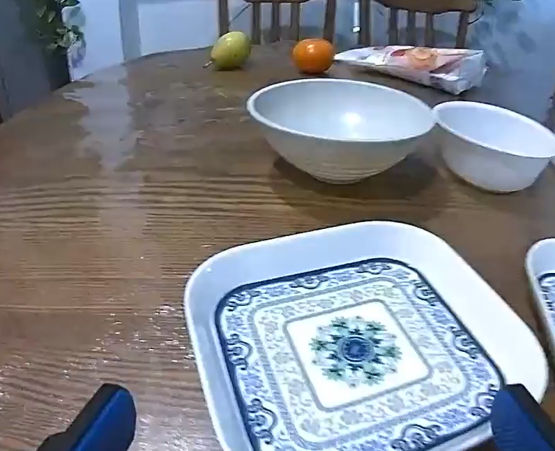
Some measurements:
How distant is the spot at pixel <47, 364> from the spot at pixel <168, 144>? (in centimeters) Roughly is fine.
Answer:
26
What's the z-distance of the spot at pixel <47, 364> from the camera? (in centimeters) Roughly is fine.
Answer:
18
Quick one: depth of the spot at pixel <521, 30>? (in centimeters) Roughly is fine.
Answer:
136
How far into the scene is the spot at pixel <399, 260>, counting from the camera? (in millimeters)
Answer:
226
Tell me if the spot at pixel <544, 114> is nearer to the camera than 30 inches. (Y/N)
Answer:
Y.
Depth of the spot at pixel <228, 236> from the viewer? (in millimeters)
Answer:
267
